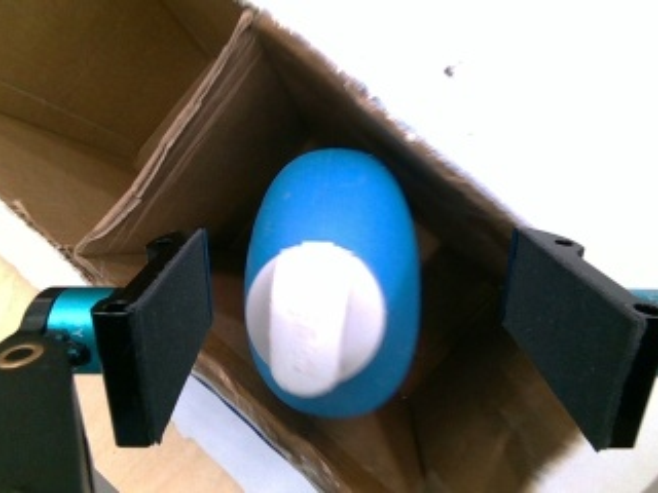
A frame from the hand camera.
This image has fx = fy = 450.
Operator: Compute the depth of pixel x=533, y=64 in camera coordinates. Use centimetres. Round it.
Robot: roughly 29 centimetres
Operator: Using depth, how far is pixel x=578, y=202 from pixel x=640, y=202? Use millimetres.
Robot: roughly 36 millimetres
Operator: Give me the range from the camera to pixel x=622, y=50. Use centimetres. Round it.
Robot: roughly 28 centimetres
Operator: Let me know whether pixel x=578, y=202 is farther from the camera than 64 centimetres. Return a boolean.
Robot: false
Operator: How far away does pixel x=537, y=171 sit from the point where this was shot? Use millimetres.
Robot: roughly 284 millimetres
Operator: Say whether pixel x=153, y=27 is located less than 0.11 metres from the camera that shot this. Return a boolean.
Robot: false
